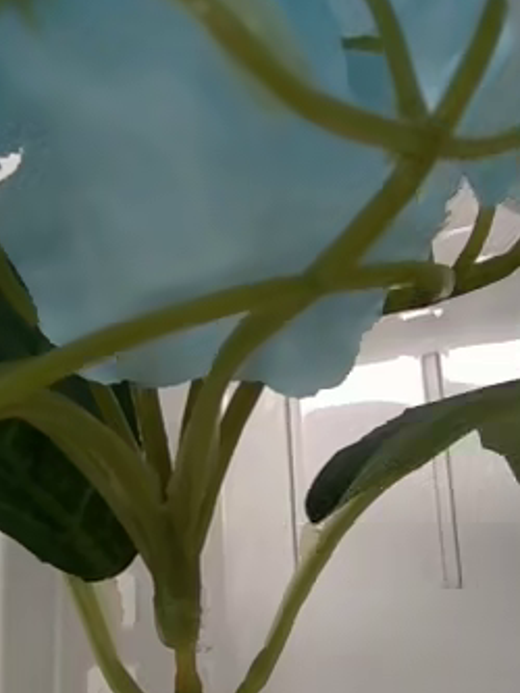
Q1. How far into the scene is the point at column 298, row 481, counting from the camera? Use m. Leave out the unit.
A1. 0.272

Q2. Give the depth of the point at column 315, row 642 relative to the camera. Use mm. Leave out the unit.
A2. 249

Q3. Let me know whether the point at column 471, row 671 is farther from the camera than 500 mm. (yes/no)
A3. No.

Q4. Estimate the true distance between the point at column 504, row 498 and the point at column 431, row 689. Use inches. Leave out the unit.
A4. 2.4

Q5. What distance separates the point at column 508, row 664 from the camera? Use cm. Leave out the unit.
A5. 22.9

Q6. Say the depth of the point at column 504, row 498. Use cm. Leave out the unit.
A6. 24.6

